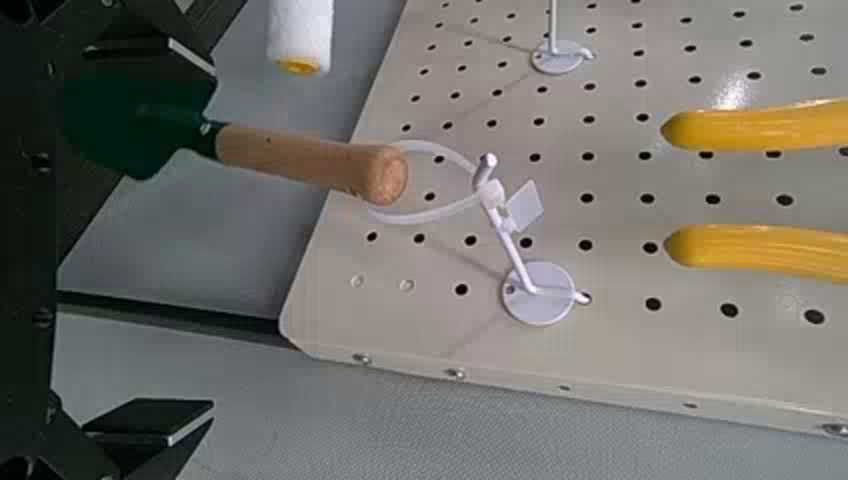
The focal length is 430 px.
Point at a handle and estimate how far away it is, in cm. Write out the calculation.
Position in the image: (803, 125)
Endpoints: (754, 110), (757, 150)
Size in the image = sqrt((757 - 754)^2 + (150 - 110)^2) = 40 px
Physical size: about 1.1 cm
Distance from the camera = focal length * physical size / size in the image = 430 * 1.1 / 40 = 11.8 cm
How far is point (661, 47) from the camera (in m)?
0.270
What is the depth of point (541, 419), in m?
0.202
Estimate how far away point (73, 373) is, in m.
0.292
